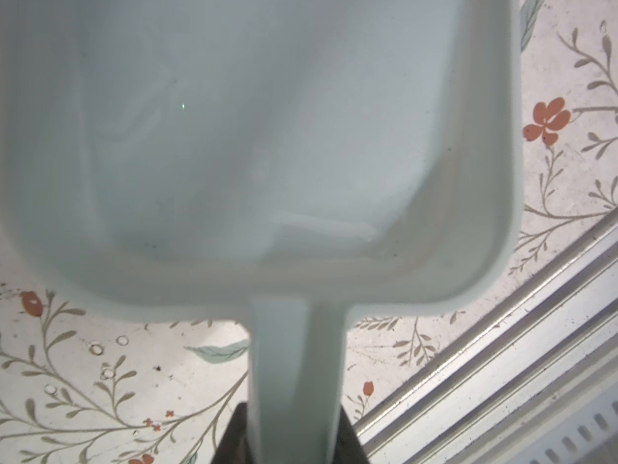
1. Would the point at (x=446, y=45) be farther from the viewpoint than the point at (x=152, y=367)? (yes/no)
No
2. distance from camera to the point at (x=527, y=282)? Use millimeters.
Estimated at 169mm.
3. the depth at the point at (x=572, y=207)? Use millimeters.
Roughly 158mm from the viewpoint.
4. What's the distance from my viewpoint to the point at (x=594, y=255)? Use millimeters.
170mm from the camera.
